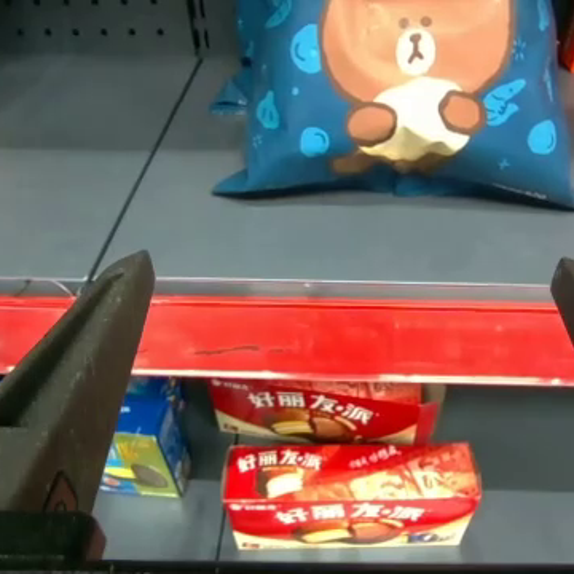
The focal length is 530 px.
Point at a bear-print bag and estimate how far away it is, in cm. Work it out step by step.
Position in the image: (405, 104)
Endpoints: (250, 92), (562, 105)
Size in the image = √((562 - 250)² + (105 - 92)²) = 312 px
Actual size ≈ 15.2 cm
Distance from the camera = focal length × actual size / size in the image = 530 × 15.2 / 312 = 25.8 cm
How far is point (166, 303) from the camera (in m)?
0.236
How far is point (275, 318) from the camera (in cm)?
23.4
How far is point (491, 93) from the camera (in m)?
0.232
